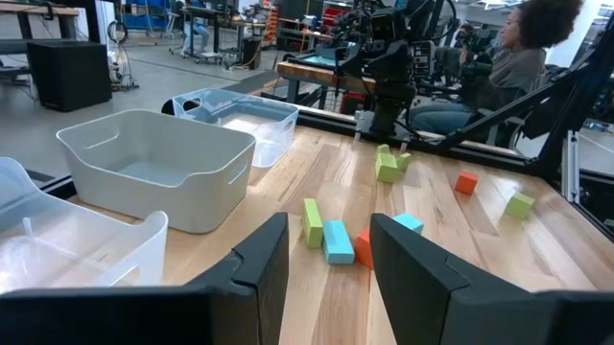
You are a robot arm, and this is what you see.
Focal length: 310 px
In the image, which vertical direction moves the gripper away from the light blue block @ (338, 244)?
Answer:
up
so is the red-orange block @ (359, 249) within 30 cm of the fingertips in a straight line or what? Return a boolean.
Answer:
true
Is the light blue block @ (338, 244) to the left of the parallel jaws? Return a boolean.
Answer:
false
